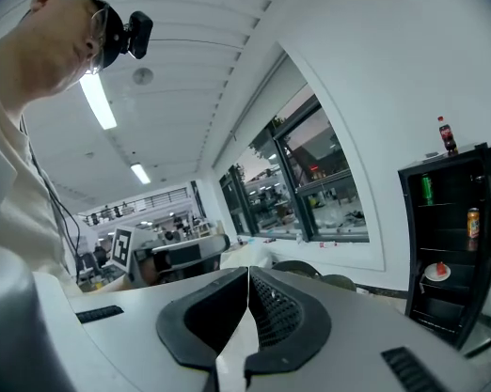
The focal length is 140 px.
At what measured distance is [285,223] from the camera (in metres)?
2.18

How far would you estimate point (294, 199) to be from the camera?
1.75 metres

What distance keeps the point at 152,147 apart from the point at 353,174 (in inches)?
121.95

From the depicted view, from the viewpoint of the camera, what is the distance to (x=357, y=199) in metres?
1.21

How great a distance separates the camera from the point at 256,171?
2.40 m

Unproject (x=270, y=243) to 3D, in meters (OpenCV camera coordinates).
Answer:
(0.405, 0.766, 2.222)

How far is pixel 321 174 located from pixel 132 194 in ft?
13.09

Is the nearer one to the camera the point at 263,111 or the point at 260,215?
the point at 263,111

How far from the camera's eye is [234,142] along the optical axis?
8.516 ft

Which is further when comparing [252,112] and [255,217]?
[255,217]

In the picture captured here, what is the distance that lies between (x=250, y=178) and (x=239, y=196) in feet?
1.87

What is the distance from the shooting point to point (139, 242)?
0.557 feet

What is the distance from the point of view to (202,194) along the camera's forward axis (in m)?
3.99

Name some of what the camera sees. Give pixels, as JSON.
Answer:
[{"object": "plate", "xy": [436, 271]}]

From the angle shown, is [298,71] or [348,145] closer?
[348,145]

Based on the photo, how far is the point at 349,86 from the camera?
0.69 metres

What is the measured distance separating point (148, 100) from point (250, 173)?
196.5 centimetres

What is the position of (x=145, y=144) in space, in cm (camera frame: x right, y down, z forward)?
(-184.7, -96.1, 224.1)
